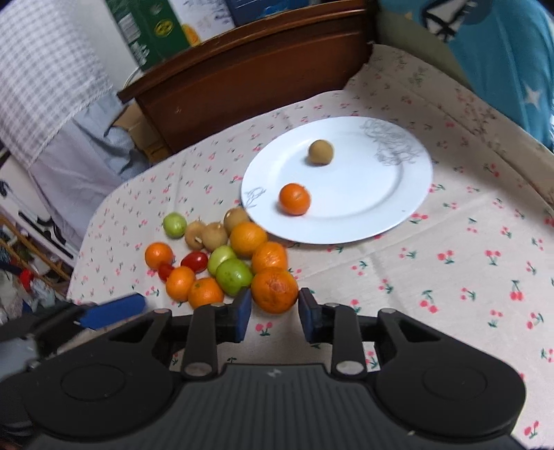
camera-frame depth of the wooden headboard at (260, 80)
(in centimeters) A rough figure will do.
It's about 40 centimeters away.
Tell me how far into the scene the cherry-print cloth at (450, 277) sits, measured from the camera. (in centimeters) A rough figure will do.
About 16 centimeters from the camera.
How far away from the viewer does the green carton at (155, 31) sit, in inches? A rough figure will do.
Roughly 12 inches from the viewpoint.
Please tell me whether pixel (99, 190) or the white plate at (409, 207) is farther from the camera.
Looks like pixel (99, 190).
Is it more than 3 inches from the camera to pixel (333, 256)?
Yes.
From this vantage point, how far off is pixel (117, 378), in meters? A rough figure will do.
Somewhere near 0.05 meters.
